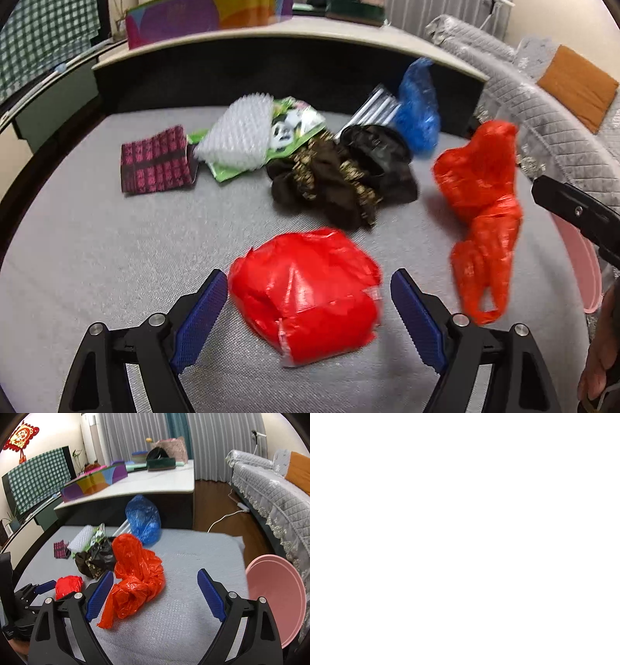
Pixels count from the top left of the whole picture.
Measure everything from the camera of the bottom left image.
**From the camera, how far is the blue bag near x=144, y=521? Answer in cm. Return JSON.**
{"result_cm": 25.4}

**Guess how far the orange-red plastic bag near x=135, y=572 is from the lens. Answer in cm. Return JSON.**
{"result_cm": 14.8}

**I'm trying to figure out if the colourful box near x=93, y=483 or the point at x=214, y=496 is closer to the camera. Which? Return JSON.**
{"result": "colourful box near x=93, y=483"}

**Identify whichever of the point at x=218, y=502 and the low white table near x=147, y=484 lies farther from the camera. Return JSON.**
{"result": "point at x=218, y=502"}

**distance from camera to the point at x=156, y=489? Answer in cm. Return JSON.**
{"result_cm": 24.4}

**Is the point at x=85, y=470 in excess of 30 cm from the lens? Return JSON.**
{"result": true}

